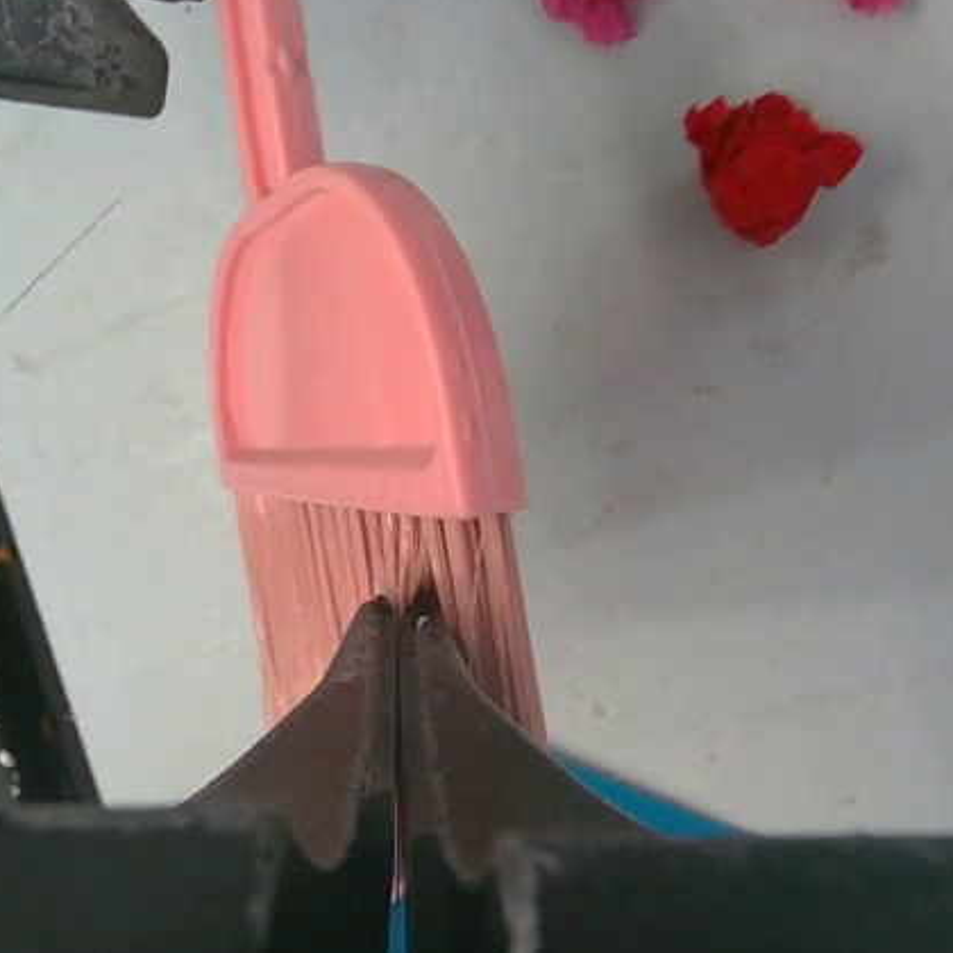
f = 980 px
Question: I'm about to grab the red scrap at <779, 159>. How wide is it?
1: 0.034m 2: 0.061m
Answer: 1: 0.034m

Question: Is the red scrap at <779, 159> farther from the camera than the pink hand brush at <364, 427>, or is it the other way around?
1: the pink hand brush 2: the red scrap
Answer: 2: the red scrap

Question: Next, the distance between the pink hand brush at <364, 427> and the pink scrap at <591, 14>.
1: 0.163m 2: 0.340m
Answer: 1: 0.163m

